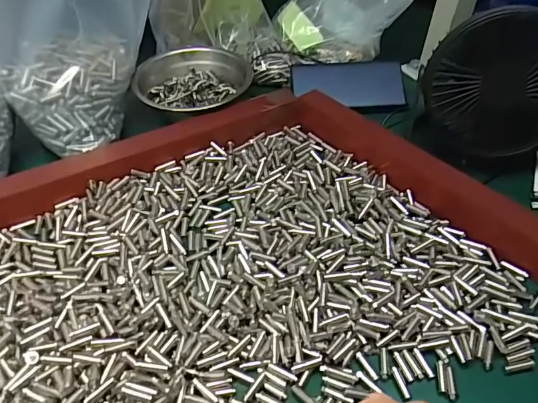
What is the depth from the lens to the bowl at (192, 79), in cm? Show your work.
Edges: (131, 85), (253, 73)
Actual size across the line of sight ≈ 13.9 cm
Apparent size = sqrt((253 - 131)^2 + (85 - 73)^2) = 123 px
Focal length ≈ 450 px
Depth = focal length * actual size / apparent size = 450 * 13.9 / 123 = 50.9 cm
